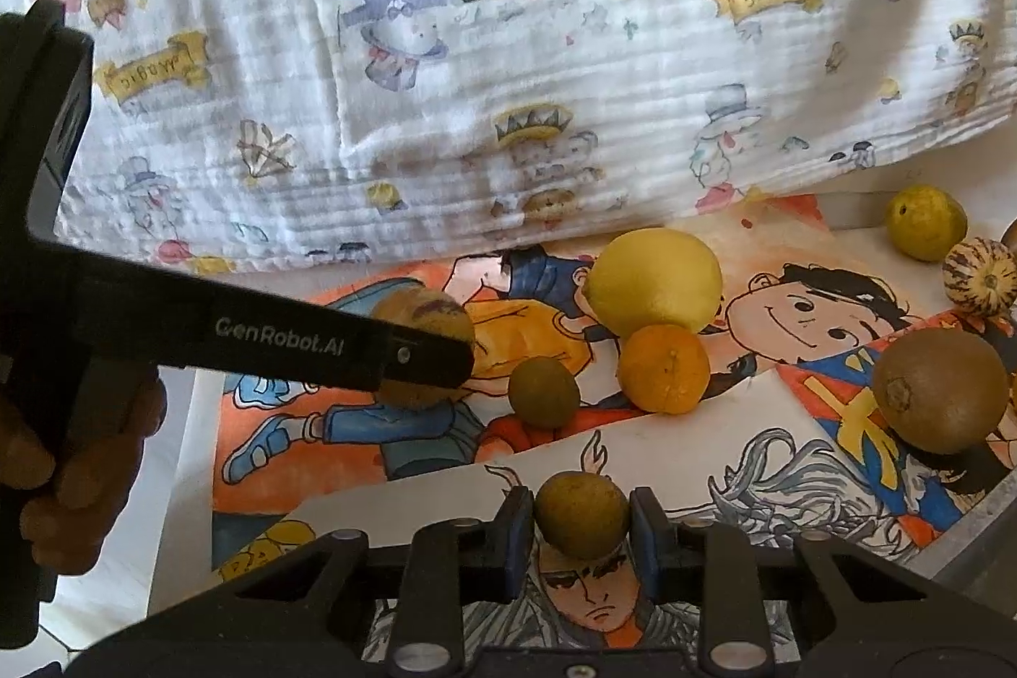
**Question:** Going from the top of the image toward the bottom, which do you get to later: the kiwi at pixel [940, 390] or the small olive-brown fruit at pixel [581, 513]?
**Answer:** The small olive-brown fruit

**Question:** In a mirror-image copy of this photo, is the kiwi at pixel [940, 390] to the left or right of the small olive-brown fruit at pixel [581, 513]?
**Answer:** Left

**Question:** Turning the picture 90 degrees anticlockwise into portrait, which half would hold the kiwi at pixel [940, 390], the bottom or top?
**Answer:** Top

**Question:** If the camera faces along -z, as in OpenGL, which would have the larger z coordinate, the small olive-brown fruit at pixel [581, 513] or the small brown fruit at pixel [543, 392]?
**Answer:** The small olive-brown fruit

